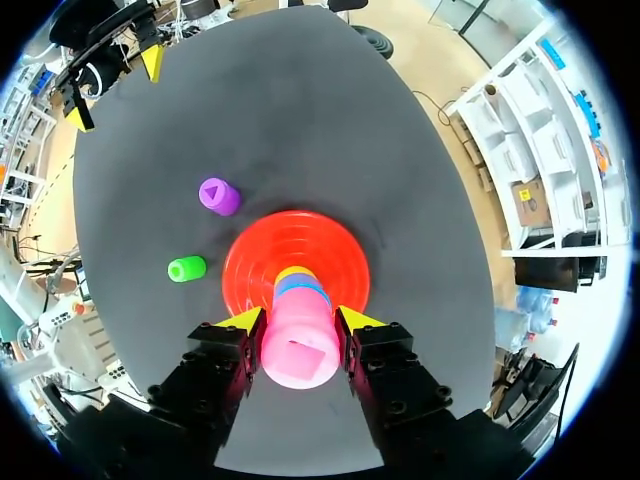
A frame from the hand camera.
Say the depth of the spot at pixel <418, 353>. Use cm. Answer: 24 centimeters
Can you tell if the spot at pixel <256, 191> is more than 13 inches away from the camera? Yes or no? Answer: no
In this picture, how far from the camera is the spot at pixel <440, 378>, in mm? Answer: 239 millimeters
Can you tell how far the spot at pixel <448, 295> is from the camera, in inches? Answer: 10 inches
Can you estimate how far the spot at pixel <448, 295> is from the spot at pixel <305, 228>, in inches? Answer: 9 inches
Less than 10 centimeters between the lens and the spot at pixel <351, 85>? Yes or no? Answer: no
